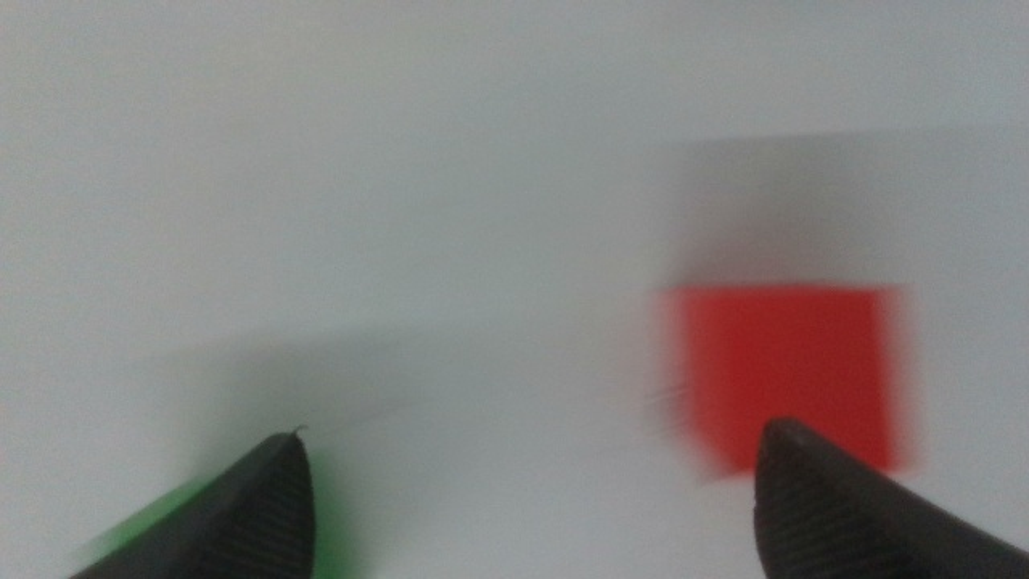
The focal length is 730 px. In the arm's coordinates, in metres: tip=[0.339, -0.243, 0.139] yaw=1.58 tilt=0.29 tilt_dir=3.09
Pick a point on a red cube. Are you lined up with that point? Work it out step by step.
Red cube: at (788, 378)
Spot straight below the gripper: (523, 354)
Offset right in the image ≈ 0.066 m
Offset up in the image ≈ 0.000 m
Image right, in the arm's axes = (cos(yaw), sin(yaw)) = (cos(1.58), sin(1.58)) = (-0.009, 1.000)
Image up, in the arm's axes = (-sin(yaw), cos(yaw)) = (-1.000, -0.009)
Move = offset right · image right + offset up · image up = 0.066 · (-0.009, 1.000) + 0.000 · (-1.000, -0.009) = (-0.001, 0.066) m
Target = tip + move = (0.339, -0.243) + (-0.001, 0.066) = (0.338, -0.177) m
Distance to move = √((-0.001)² + 0.066²) = 0.066 m
Lined up (within 0.02 m)? 0.066 ≥ 0.02, so no
